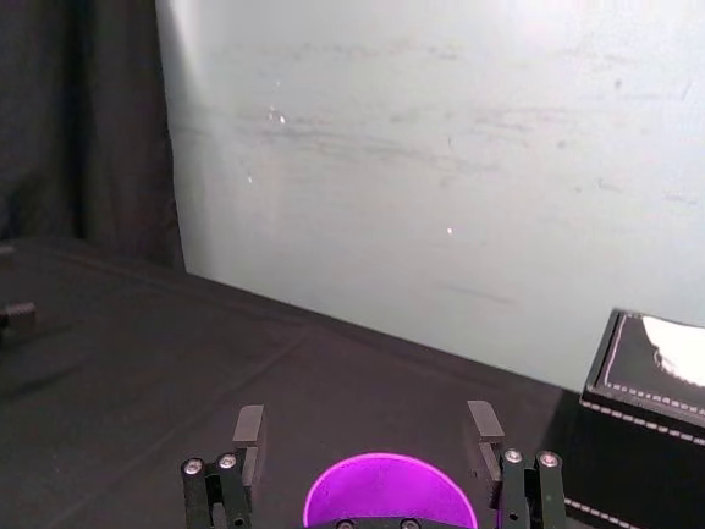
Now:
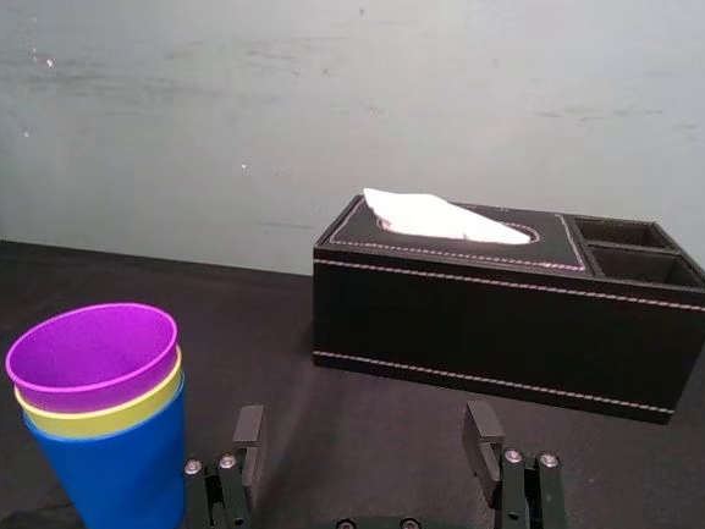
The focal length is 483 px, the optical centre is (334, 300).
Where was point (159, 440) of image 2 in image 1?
out of view
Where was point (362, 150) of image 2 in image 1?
[589, 231]
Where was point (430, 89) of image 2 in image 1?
[693, 172]
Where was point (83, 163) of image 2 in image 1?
[293, 209]
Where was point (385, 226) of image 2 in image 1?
[666, 366]
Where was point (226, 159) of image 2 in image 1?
[433, 222]
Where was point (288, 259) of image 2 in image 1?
[480, 330]
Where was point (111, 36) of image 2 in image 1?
[342, 98]
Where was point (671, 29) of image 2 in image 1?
out of view
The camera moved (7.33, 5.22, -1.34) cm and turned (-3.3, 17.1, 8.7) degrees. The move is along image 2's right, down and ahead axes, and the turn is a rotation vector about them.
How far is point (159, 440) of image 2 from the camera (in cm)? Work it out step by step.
Same point in image 1: out of view, so can't triangulate
Estimated depth ≈ 20.3 cm
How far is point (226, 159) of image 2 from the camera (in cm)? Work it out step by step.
Same point in image 1: (433, 222)
Lens distortion: small
Without the rotation = (433, 222) rotated by (3.3, -17.1, -8.7) degrees = (273, 191)
Shift in x = 273 - 226 = 47 px
Pixels from centre = 273 - 334 = -61 px
Depth = (focal length × move right - pixels from centre × move ahead) / shift = (483 × 7.33 - (-61) × (-1.34)) / 47 = (3540.39 - 81.74) / 47 = 3458.65 / 47 = 73.6 cm
